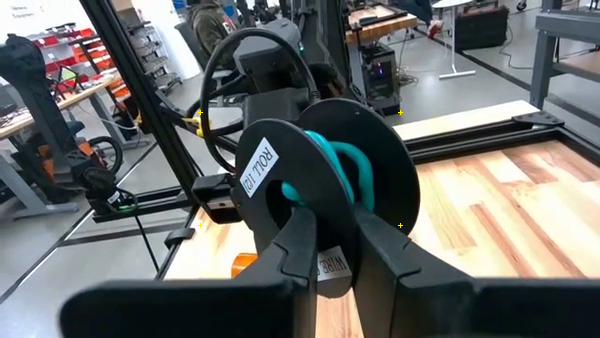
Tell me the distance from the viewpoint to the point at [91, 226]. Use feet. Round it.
7 ft
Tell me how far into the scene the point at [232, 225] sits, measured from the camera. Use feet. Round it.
2 ft
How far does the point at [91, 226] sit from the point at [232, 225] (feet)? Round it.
7 ft
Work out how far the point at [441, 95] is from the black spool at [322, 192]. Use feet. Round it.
10 ft
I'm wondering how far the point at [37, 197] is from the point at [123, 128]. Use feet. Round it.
4 ft
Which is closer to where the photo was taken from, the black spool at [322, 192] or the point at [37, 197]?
the black spool at [322, 192]
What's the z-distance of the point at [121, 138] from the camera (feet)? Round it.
11 ft
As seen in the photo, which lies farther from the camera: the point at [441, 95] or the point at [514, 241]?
the point at [441, 95]
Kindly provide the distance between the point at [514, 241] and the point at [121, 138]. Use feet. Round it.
13 ft
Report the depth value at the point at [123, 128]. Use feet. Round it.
11 ft
